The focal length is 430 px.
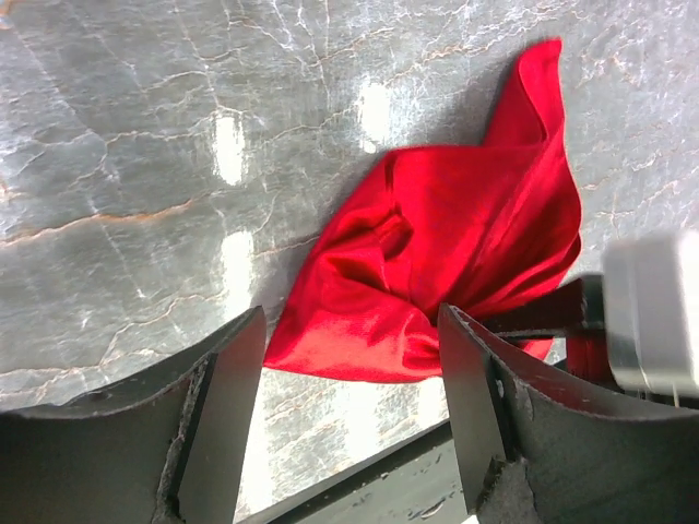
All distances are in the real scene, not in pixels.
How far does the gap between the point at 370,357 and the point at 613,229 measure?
27.7 centimetres

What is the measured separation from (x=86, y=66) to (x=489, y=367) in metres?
0.148

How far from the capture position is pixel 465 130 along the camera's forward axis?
233mm

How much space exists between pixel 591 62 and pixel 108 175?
288 mm

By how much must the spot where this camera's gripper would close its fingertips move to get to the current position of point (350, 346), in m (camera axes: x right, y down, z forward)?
(-0.001, 0.022, 0.059)

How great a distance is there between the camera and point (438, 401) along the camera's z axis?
0.309 meters

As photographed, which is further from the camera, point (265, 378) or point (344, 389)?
point (344, 389)

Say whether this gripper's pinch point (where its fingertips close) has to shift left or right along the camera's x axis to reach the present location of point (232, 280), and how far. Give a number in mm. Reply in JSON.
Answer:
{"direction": "left", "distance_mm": 52}

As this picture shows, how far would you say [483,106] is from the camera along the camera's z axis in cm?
23.4

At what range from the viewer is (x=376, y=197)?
20.8 cm

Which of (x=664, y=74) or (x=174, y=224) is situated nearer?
(x=174, y=224)

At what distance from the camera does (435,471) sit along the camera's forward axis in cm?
33.7

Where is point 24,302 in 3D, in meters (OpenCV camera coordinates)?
(-0.114, 0.014, 0.146)

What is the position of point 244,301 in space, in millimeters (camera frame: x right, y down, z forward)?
(-50, 17, 194)

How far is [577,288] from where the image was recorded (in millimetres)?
176

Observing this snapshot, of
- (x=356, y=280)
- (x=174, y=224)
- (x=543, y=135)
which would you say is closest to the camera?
(x=174, y=224)

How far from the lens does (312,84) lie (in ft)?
0.580

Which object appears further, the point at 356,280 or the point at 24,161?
the point at 356,280

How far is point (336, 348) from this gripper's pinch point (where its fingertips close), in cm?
6.2

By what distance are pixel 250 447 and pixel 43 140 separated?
0.555 feet

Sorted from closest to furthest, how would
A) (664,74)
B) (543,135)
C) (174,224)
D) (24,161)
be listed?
(24,161) → (174,224) → (543,135) → (664,74)

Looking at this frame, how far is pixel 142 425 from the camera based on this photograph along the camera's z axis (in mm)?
65

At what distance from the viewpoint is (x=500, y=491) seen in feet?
0.284

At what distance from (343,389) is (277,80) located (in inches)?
6.62

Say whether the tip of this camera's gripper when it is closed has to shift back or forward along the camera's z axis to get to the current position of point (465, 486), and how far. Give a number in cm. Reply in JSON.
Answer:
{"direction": "back", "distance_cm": 3.5}

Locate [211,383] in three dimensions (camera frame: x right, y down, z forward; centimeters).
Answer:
(-3.2, 2.7, 9.5)

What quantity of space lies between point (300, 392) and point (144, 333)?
91mm
